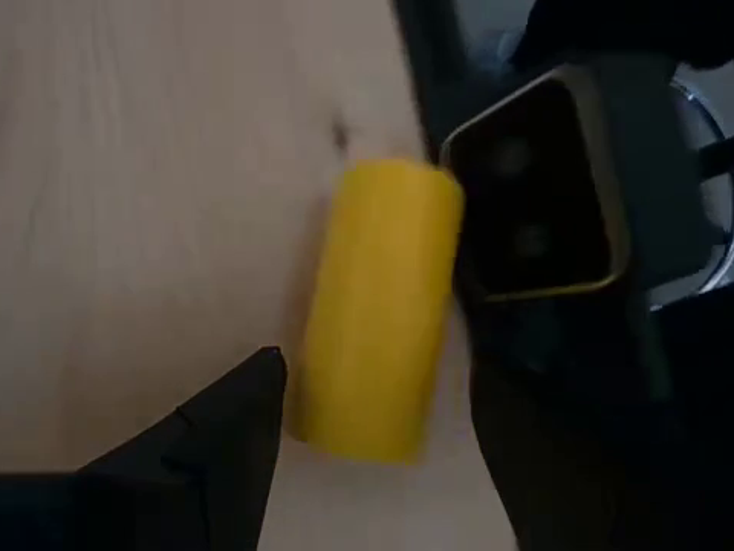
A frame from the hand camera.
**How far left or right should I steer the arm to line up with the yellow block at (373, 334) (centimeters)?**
left 0.2 cm

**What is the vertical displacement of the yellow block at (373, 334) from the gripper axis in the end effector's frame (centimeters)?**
up 1.1 cm

